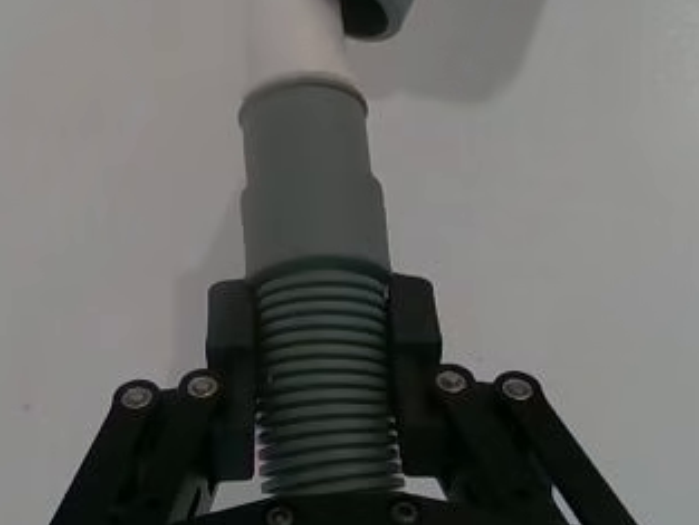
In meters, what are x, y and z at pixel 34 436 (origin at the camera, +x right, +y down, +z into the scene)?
(-0.096, 0.053, 0.266)

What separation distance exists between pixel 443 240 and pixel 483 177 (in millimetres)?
24

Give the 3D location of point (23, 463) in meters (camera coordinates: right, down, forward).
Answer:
(-0.099, 0.061, 0.264)

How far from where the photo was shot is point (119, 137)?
0.289 metres

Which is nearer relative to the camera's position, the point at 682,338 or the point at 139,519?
the point at 139,519

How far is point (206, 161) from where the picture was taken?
286mm

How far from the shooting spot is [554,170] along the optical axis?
282mm

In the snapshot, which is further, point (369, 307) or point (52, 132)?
point (52, 132)

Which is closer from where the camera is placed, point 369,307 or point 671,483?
point 369,307

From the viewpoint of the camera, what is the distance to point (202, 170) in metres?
0.285

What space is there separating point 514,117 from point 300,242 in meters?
0.146

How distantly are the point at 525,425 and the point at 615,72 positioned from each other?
6.93 inches

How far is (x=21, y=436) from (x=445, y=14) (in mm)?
191

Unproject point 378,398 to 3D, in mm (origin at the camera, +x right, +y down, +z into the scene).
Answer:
(5, 23, 154)

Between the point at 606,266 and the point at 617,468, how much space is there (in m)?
0.060

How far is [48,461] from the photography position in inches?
10.38

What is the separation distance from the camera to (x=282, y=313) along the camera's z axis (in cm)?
15.7

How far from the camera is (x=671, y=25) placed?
288 millimetres

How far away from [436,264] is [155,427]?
5.76 inches

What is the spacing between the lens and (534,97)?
0.286m

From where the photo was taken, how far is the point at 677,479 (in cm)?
26.0
